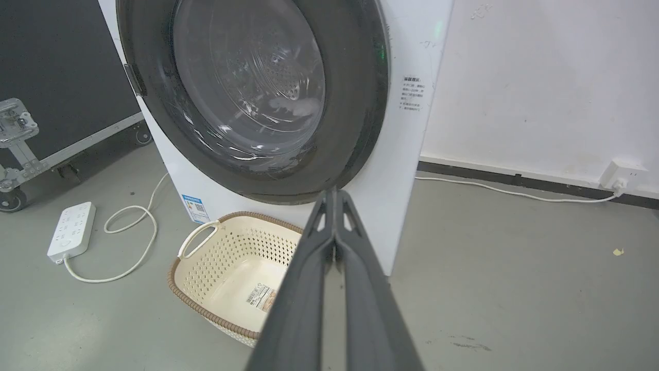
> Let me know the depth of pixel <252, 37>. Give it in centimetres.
43.0 cm.
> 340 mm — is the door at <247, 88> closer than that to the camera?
Nope.
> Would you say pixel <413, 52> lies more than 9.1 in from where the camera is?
Yep.
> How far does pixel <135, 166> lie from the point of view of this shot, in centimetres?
109.6 cm.
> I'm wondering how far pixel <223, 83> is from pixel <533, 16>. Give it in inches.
32.7 in.
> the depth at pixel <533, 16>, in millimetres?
662 mm.
